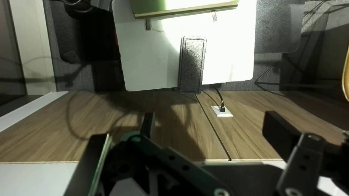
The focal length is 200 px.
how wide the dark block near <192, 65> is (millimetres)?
about 55mm
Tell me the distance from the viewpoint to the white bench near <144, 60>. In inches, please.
about 17.8in
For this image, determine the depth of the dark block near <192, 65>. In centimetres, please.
about 44.8cm
